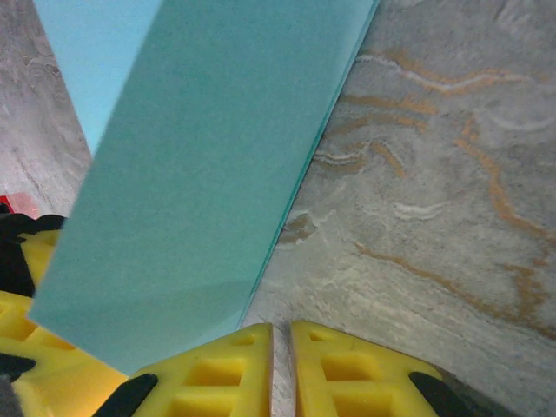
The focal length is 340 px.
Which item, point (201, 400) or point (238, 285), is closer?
point (201, 400)

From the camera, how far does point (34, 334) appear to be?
3.53 inches

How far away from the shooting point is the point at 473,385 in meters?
0.06

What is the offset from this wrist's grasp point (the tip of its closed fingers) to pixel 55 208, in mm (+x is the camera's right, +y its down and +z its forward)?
(-170, -35, 159)

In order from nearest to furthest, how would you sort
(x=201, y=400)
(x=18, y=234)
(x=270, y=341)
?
1. (x=201, y=400)
2. (x=270, y=341)
3. (x=18, y=234)

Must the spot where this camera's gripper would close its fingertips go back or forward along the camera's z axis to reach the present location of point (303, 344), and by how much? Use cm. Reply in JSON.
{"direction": "back", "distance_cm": 1.7}

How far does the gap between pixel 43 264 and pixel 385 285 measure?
0.386 feet

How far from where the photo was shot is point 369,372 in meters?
0.07

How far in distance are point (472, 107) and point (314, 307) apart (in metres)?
0.06

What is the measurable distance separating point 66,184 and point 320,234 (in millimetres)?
201

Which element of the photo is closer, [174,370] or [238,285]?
[174,370]

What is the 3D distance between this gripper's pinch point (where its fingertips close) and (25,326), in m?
0.07

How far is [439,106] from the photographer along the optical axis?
55 mm

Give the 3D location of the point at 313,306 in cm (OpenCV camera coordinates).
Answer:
(0.9, 2.5, 8.7)

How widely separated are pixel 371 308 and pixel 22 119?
11.69 inches

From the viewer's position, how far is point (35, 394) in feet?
0.25

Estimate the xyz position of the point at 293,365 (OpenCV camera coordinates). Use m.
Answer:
(0.004, 0.042, 0.091)

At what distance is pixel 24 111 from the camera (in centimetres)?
24.4

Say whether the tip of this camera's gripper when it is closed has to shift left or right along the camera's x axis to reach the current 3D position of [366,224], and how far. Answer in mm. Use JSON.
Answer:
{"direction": "right", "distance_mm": 17}

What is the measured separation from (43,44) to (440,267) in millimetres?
219

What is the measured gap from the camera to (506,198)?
2.03 inches

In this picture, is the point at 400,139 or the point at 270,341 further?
the point at 270,341

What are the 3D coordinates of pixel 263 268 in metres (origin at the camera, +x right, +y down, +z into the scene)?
(-0.004, 0.016, 0.095)

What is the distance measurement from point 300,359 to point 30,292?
0.368ft

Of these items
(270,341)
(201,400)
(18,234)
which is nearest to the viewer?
(201,400)

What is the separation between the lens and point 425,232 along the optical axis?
0.06 meters

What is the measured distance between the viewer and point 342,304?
80 mm
